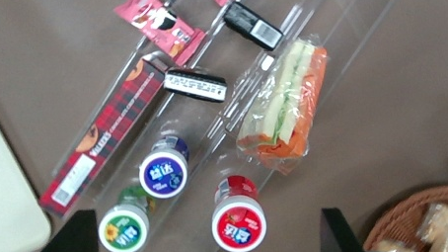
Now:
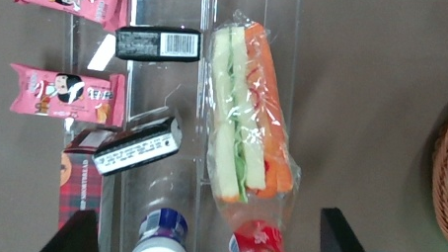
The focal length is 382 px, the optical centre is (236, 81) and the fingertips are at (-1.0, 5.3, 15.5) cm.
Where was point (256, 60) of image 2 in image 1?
[314, 70]
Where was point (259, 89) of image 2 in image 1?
[309, 87]
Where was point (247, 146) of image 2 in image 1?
[287, 115]
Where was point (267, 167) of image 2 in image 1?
[293, 134]
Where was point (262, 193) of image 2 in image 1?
[282, 148]
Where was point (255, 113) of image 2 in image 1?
[300, 100]
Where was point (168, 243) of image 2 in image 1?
[182, 158]
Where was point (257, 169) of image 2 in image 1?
[288, 131]
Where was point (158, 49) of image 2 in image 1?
[251, 29]
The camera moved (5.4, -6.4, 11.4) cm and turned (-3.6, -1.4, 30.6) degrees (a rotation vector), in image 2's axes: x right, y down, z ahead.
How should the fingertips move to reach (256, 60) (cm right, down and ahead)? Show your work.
Match in image 1: (314, 70)
Lens distortion: small
Without the rotation = (314, 70) rotated by (3.6, 1.4, -30.6) degrees = (301, 6)
Disparity in y = 6 - 60 = -54 px
Pixels from centre = 6 - 81 = -75 px
Depth = (focal length · move down - pixels from centre · move ahead) / disparity = (382 · (-6.4) - (-75) · 11.4) / (-54) = (-2444.8 - (-855)) / (-54) = -1589.8 / (-54) = 29.4 cm
Right of the camera = (x - centre x) · depth / focal length = (256 - 236) · 29.4 / 382 = 1.5 cm
Down from the camera = (y - centre y) · depth / focal length = (60 - 81) · 29.4 / 382 = -1.6 cm
From the fingertips = (right, down, depth) - fingertips = (1.5, -1.6, 29.4) - (-1.0, 5.3, 15.5) = (2.5, -6.9, 13.9) cm
If I closed now, would that point be between the fingertips? no
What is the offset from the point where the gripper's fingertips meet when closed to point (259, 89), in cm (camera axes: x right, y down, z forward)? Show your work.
Match in image 1: (309, 87)
Lens distortion: small
Without the rotation = (309, 87) rotated by (3.6, 1.4, -30.6) degrees = (305, 23)
Disparity in y = 23 - 89 = -66 px
Pixels from centre = 23 - 81 = -58 px
Depth = (focal length · move down - pixels from centre · move ahead) / disparity = (382 · (-6.4) - (-58) · 11.4) / (-66) = (-2444.8 - (-661.2)) / (-66) = -1783.6 / (-66) = 27.0 cm
Right of the camera = (x - centre x) · depth / focal length = (259 - 236) · 27.0 / 382 = 1.6 cm
Down from the camera = (y - centre y) · depth / focal length = (89 - 81) · 27.0 / 382 = 0.6 cm
From the fingertips = (right, down, depth) - fingertips = (1.6, 0.6, 27.0) - (-1.0, 5.3, 15.5) = (2.6, -4.7, 11.5) cm
If I closed now, would that point be between the fingertips? no
